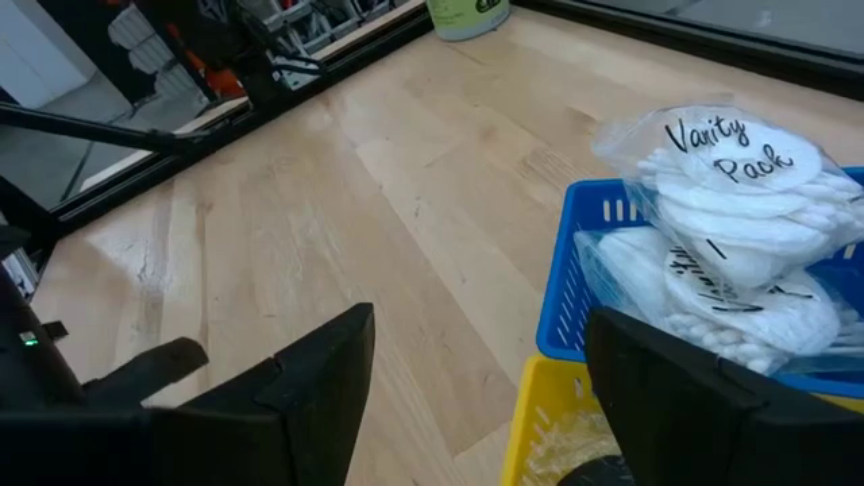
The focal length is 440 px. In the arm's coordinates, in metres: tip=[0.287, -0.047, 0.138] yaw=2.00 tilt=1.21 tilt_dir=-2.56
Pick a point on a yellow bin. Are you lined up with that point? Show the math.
Yellow bin: at (554, 404)
Going straight down, the gripper lands at: (546, 452)
Error right in the image ≈ 0.006 m
Error up in the image ≈ 0.020 m
Image right, in the arm's axes = (cos(yaw), sin(yaw)) = (cos(2.00), sin(2.00)) = (-0.416, 0.909)
Image up, in the arm's axes = (-sin(yaw), cos(yaw)) = (-0.909, -0.416)
Move = error right * image right + error up * image up = 0.006 * (-0.416, 0.909) + 0.020 * (-0.909, -0.416) = (-0.021, -0.003) m
Target = tip + move = (0.287, -0.047) + (-0.021, -0.003) = (0.266, -0.050) m
Length of the move = sqrt((-0.021)^2 + (-0.003)^2) = 0.021 m
Lined up (within 0.02 m)? 0.021 >= 0.02, so no
